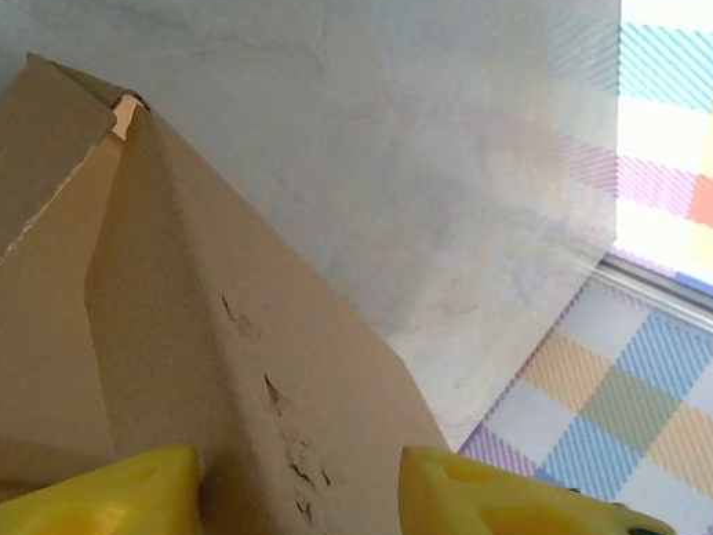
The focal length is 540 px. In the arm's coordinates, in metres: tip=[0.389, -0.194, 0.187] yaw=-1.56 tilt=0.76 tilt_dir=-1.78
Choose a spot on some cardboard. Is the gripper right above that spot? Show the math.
Cardboard: pixel (51, 254)
Spot straight below the gripper: (274, 449)
Offset right in the picture ~ 0.013 m (measured parallel to the ground, though from here the point appears left of the landing spot)
Offset up in the picture ~ -0.034 m (measured parallel to the ground, though from here the point appears above the landing spot)
Picture right, in the arm's axes = (cos(yaw), sin(yaw)) = (cos(-1.56), sin(-1.56)) = (0.011, -1.000)
Picture up, in the arm's axes = (-sin(yaw), cos(yaw)) = (1.000, 0.011)
Move = offset right * picture right + offset up * picture up = 0.013 * (0.011, -1.000) + (-0.034) * (1.000, 0.011) = (-0.034, -0.013) m
New position = tip + move = (0.389, -0.194) + (-0.034, -0.013) = (0.355, -0.207) m
Length of the move = sqrt((-0.034)**2 + (-0.013)**2) = 0.036 m
Lined up (within 0.02 m)? 0.036 >= 0.02, so no
